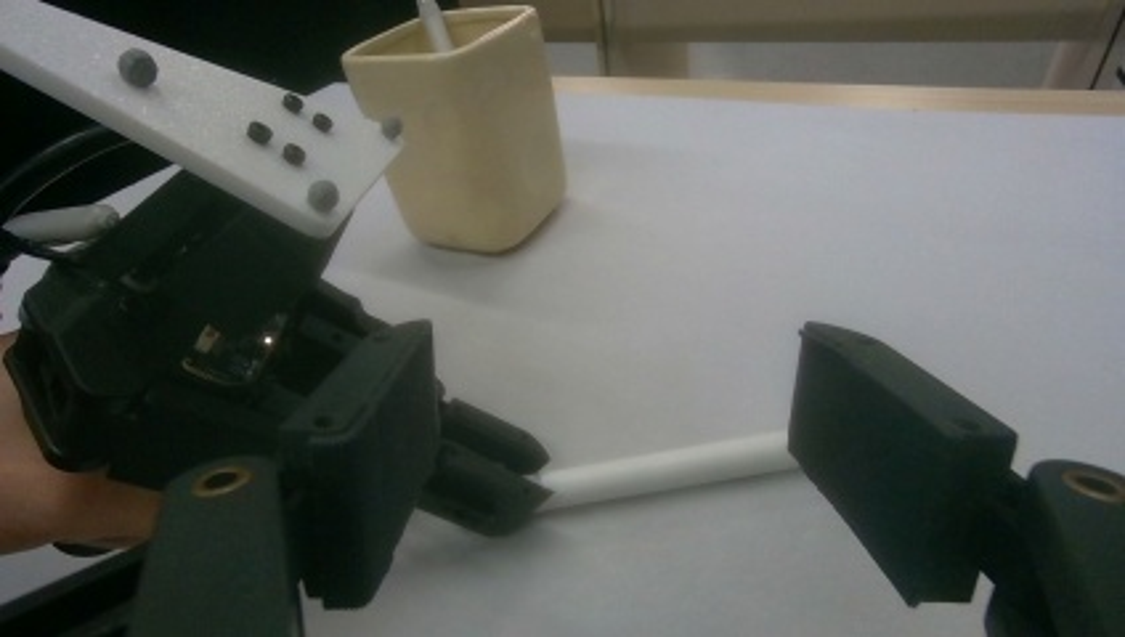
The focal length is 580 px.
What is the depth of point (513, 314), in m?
0.283
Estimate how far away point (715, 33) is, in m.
1.559
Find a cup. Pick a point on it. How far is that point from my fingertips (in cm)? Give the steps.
Where the fingertips would meet: pixel (606, 362), depth ≈ 11.2 cm
Cup: pixel (478, 171), depth ≈ 28.8 cm
Ahead = object depth - fingertip depth = 28.8 - 11.2 = 17.6 cm
Right of the fingertips ≈ -5.0 cm
Down from the fingertips ≈ -8.3 cm
Straight-line distance = √(ahead² + right² + down²) = √(17.6² + (-5.0)² + (-8.3)²) = 20.1 cm
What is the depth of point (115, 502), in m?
0.133
